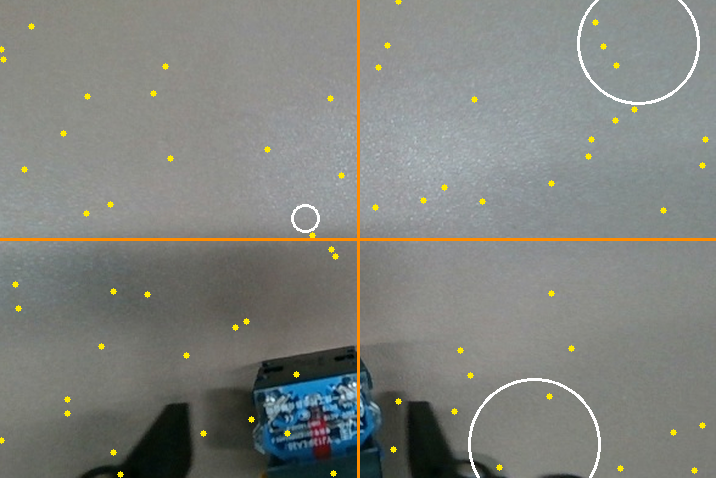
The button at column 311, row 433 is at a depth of 0.135 m.
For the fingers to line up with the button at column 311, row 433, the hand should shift 0.005 m to the right.
